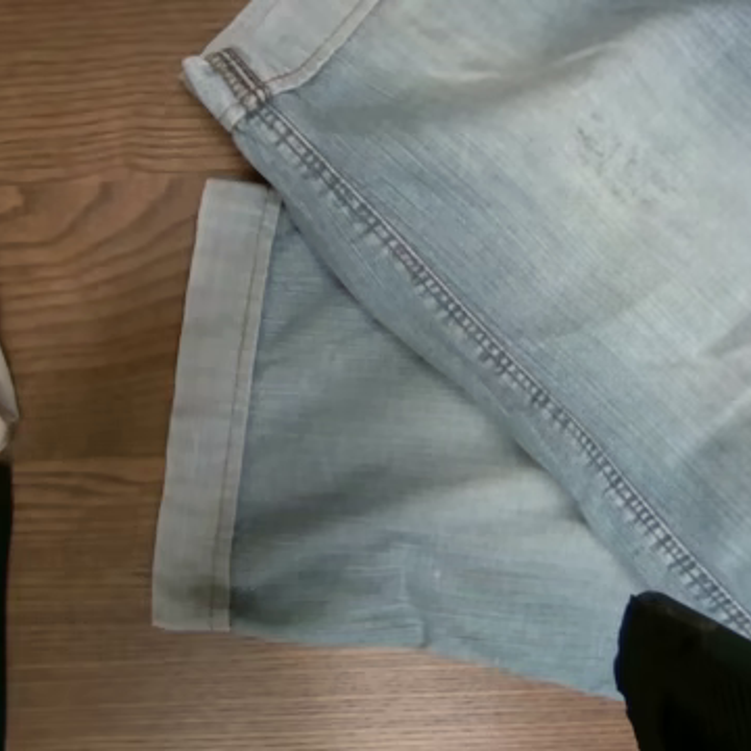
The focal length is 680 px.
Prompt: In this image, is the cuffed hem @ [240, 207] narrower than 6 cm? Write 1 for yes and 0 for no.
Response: 1

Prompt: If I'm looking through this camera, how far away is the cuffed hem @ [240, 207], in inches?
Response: Roughly 11.7 in

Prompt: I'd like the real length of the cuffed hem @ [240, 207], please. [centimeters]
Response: Roughly 20.4 cm

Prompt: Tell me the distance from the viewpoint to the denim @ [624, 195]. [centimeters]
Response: Roughly 29.6 cm

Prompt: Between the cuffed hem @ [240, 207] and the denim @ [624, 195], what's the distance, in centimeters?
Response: Roughly 16.9 cm

